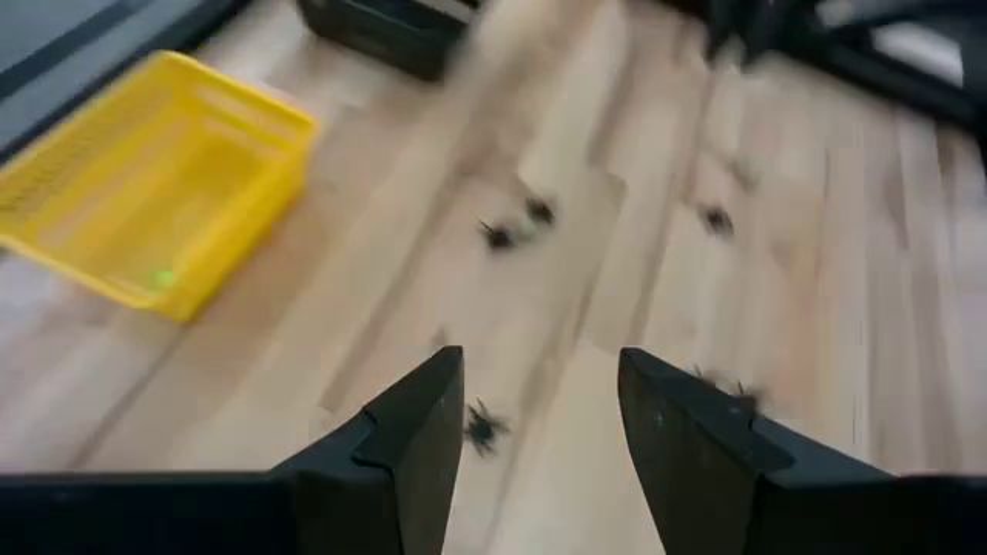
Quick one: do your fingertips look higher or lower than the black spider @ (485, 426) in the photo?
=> The fingertips are higher in the photo.
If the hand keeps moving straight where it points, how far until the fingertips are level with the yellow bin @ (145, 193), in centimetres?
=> 22.8cm in the pointing direction.
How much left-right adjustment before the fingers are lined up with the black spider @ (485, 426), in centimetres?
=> Something like 1.9cm to the left.
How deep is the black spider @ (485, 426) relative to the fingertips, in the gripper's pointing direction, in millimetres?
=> About 157mm along the axis.
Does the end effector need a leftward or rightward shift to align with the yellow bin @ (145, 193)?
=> Easy: left.
